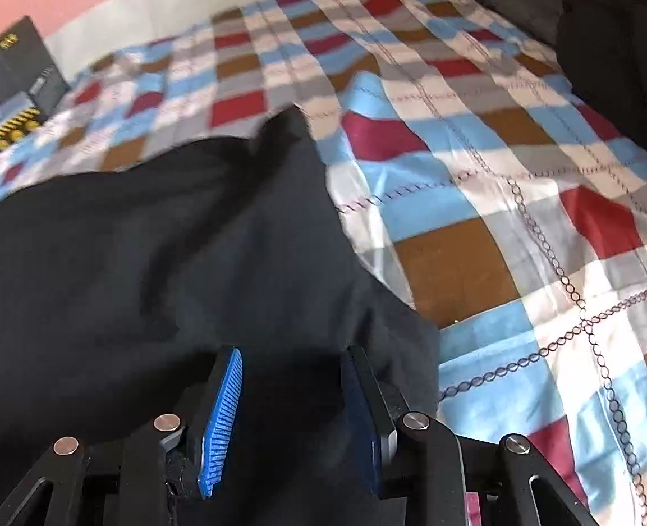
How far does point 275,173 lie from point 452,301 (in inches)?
4.94

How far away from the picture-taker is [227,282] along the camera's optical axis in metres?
0.142

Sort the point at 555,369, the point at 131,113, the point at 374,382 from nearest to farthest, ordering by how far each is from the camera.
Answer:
the point at 374,382 < the point at 555,369 < the point at 131,113

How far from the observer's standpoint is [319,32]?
50.1cm

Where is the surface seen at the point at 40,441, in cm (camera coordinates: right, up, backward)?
(-12.8, -8.3, -10.3)

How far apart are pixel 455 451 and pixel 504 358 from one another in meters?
0.128

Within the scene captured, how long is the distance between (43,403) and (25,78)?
2.250ft

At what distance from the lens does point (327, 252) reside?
0.152 m

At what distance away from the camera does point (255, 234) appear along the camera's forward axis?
149 millimetres

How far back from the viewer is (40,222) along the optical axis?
0.520 ft

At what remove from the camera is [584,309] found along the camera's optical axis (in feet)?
0.580

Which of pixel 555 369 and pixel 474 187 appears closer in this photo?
pixel 555 369

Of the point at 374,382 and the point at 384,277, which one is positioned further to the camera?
the point at 384,277

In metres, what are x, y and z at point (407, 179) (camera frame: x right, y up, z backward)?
(0.065, 0.063, -0.256)

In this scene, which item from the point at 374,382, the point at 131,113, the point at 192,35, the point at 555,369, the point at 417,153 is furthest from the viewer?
the point at 192,35

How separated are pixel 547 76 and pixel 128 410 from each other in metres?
0.565

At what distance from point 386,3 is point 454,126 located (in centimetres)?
43.3

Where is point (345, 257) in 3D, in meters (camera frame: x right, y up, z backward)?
(0.010, 0.002, -0.155)

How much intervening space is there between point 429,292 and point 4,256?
26.3 cm

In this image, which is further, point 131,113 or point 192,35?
point 192,35

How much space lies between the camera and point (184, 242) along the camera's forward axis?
6.02 inches

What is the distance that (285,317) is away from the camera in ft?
0.451

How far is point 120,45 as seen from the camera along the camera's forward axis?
1.928ft
